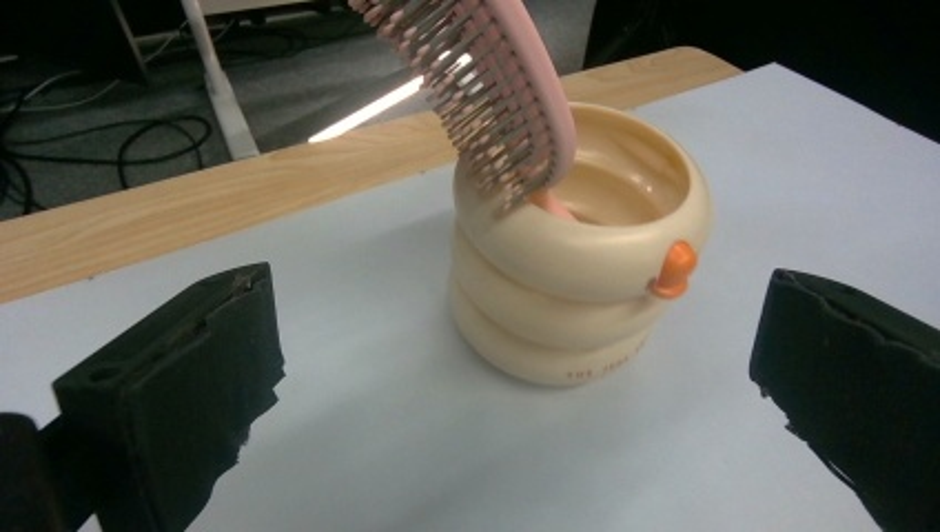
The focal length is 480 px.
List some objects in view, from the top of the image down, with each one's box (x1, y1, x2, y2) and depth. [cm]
1. pink hairbrush: [350, 0, 574, 208]; 13.2 cm
2. cream ribbed cup: [450, 104, 712, 386]; 18.2 cm

